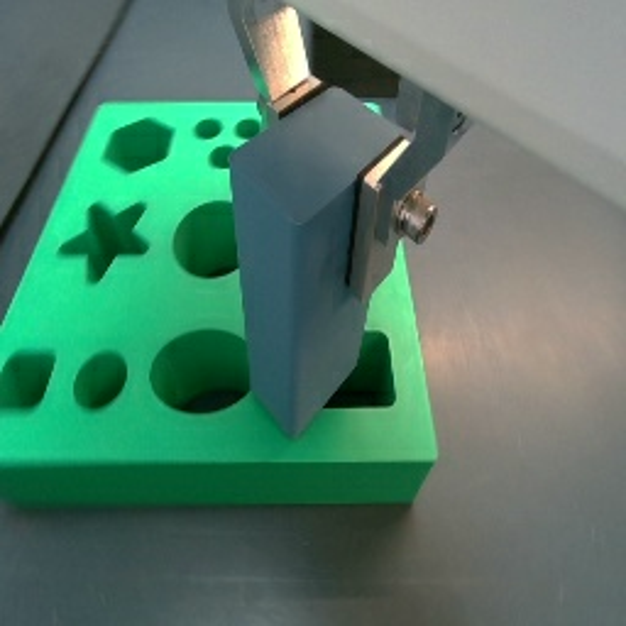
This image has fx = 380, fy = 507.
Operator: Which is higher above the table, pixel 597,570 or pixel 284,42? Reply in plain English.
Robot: Of pixel 597,570 and pixel 284,42, pixel 284,42 is higher.
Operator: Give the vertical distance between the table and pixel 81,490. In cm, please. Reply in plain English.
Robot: Measured up from the table, pixel 81,490 is at 2.1 centimetres.
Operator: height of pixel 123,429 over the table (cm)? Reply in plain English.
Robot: Relative to the table, the height of pixel 123,429 is 4.9 centimetres.
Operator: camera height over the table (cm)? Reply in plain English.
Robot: The camera is 22.0 centimetres above the table.
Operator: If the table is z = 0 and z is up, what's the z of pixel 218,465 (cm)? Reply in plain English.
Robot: Measured up from the table, pixel 218,465 is at 4.5 centimetres.
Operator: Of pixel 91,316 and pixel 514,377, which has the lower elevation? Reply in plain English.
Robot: The one that's lower is pixel 514,377.
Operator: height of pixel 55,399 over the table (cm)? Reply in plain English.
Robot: Measured up from the table, pixel 55,399 is at 4.9 centimetres.
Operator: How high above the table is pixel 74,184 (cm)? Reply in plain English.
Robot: Pixel 74,184 is 4.9 centimetres above the table.
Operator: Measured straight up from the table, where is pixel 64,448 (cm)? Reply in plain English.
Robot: Pixel 64,448 is 4.9 centimetres above the table.
